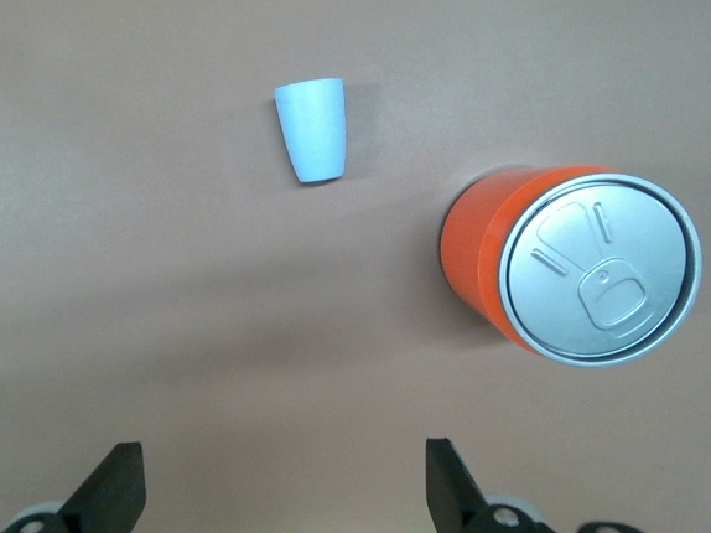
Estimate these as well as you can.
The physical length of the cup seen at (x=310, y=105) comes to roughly 10.9 cm.
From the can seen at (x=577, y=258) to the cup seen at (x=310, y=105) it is 30.2 cm.
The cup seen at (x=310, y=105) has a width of 7.0 cm.
